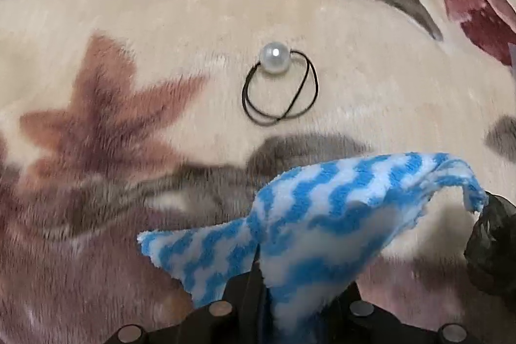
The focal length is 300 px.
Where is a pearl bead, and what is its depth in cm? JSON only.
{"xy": [276, 56], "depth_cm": 20.4}
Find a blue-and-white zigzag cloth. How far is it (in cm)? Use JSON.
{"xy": [319, 221], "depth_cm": 7.8}
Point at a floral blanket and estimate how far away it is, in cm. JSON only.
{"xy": [91, 20], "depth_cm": 21.1}
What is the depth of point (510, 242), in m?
0.122
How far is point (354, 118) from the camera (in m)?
0.221
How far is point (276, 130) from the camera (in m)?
0.211
